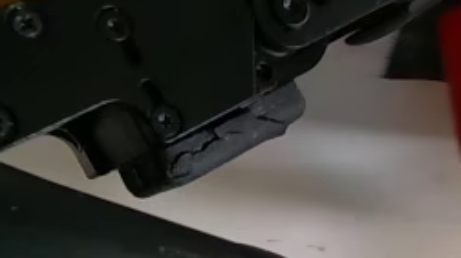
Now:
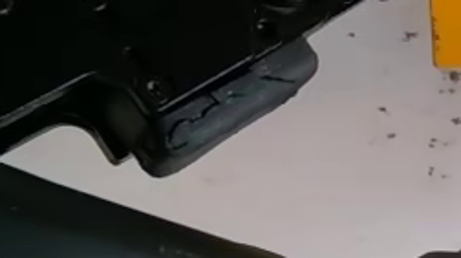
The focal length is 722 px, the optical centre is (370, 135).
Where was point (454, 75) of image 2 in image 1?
out of view
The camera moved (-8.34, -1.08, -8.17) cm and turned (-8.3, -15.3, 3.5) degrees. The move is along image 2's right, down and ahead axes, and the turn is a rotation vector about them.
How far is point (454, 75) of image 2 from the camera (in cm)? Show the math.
Match in image 1: out of view, so can't triangulate
Estimated depth ≈ 27.5 cm
